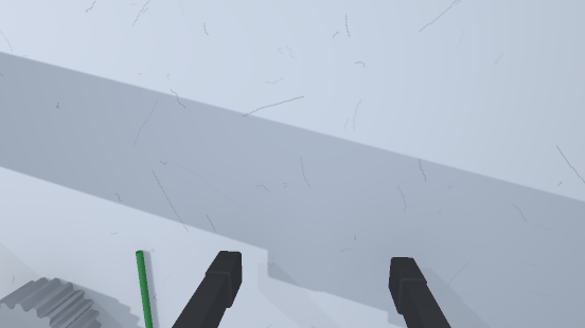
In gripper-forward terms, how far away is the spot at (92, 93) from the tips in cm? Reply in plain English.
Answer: Something like 1.6 cm.
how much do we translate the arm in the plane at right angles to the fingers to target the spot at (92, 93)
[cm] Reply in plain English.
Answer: Move 9.7 cm to the left and 7.4 cm up.
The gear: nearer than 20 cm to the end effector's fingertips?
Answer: Yes
